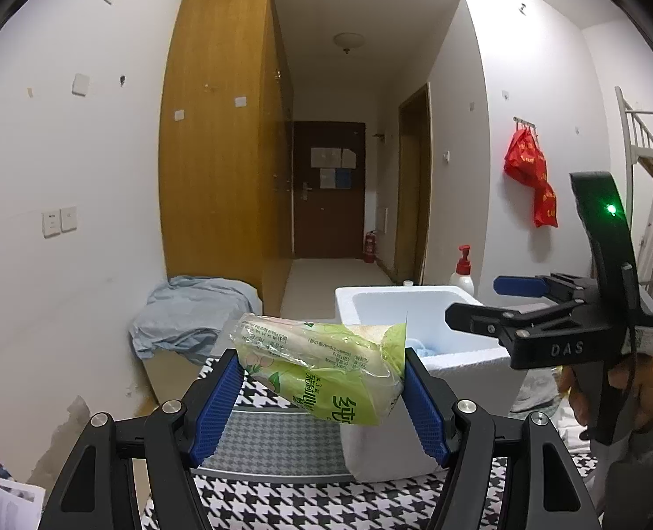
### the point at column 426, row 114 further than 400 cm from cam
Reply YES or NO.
NO.

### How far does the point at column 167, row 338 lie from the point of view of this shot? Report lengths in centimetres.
97.3 cm.

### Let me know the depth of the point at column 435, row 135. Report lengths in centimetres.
188.4 cm.

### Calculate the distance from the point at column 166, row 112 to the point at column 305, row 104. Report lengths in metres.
2.798 m.

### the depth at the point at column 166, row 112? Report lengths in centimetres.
116.6 cm.

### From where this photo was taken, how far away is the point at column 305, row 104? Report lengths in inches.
136.7 in.

